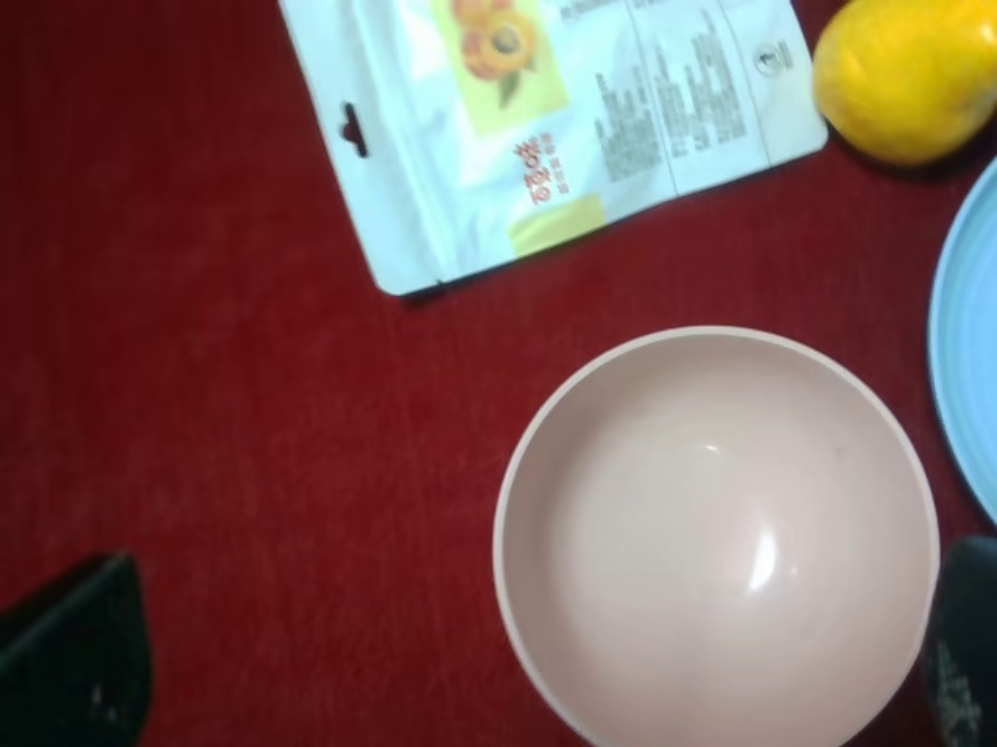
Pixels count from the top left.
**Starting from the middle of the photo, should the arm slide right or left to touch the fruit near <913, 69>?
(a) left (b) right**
(b)

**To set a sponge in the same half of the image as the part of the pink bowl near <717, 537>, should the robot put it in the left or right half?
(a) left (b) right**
(b)

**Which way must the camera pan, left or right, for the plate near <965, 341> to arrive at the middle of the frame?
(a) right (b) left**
(a)

